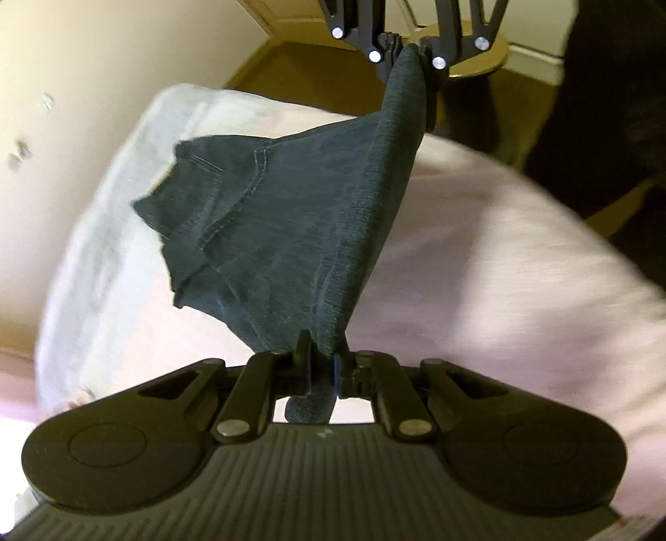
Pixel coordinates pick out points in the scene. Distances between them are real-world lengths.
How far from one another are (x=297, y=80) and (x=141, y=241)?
4.825 ft

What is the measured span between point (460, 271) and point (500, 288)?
4.3 centimetres

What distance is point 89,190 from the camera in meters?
1.54

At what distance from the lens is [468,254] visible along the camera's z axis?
0.913 feet

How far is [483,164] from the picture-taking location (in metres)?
0.29

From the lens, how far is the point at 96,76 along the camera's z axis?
112.6cm

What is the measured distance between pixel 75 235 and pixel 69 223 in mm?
950

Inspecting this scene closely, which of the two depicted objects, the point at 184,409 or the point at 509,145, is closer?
the point at 184,409

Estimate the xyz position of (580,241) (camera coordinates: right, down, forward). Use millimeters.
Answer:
(247, -33, 230)

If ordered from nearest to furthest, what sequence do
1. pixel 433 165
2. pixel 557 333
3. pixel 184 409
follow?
pixel 184 409
pixel 557 333
pixel 433 165

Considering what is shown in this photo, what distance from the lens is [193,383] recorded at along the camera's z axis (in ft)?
0.26

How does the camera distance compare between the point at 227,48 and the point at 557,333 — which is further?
the point at 227,48

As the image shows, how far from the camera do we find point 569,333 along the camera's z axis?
219 millimetres

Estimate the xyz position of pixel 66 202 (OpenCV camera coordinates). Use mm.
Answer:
(-1707, -475, 1457)

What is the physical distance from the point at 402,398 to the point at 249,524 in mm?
50

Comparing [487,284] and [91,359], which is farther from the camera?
[91,359]

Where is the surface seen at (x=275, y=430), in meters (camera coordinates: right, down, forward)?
(-0.012, 0.035, 0.063)

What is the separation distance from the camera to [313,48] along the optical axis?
1.59 m

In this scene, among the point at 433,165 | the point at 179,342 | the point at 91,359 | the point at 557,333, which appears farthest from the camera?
the point at 91,359

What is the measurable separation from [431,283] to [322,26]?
175.1 centimetres

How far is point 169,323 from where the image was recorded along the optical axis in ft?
1.46

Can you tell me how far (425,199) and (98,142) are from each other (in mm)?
2018

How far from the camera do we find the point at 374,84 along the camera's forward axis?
4.194 feet
